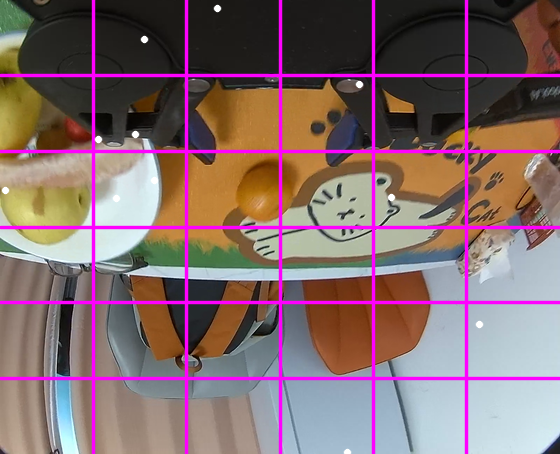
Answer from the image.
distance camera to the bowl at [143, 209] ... 16 cm
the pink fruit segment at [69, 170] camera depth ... 11 cm
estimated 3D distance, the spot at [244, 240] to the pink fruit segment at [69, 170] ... 20 cm
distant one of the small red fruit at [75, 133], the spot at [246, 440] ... the spot at [246, 440]
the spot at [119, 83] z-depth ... 5 cm
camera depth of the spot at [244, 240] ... 28 cm
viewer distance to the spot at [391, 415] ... 77 cm
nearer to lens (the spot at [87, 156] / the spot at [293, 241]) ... the spot at [87, 156]
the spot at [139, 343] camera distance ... 50 cm
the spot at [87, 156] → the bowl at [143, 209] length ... 7 cm
